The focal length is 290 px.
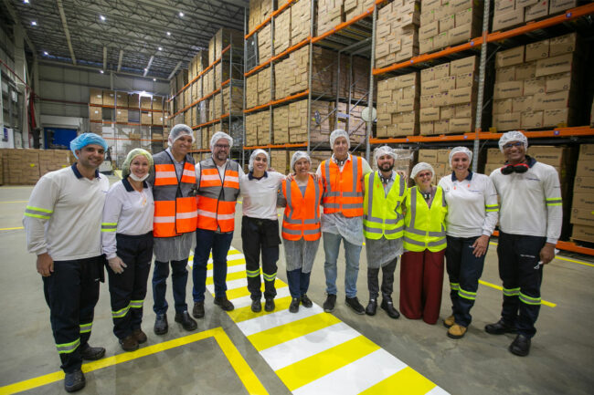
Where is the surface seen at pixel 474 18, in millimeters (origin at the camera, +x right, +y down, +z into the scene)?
(3626, -3654, 6008)

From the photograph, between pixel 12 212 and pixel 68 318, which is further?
pixel 12 212

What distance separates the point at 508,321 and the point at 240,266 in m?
3.80

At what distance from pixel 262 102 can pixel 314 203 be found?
9692 millimetres

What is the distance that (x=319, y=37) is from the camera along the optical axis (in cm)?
887

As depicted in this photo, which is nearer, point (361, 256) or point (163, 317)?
point (163, 317)

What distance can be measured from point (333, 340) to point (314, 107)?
806 centimetres

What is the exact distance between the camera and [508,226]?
9.39ft

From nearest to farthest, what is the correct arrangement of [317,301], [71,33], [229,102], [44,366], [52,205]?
[52,205]
[44,366]
[317,301]
[229,102]
[71,33]

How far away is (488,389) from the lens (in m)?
2.29

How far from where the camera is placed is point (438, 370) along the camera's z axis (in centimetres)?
250

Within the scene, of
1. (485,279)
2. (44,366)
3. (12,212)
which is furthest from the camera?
(12,212)

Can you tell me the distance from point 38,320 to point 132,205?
2037mm

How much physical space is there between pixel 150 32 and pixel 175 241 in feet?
72.7

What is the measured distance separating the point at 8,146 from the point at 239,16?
16.0 m

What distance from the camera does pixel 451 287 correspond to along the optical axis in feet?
10.6

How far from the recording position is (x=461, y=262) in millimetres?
3053

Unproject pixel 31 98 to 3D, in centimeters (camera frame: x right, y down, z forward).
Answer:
(-2047, -761, 2270)

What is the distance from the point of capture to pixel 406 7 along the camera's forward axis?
6.88 metres

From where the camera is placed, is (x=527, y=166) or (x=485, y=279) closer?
(x=527, y=166)

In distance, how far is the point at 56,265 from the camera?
2.18 m

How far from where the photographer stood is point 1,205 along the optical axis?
9961 mm

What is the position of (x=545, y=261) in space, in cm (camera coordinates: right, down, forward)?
(226, 58, 268)
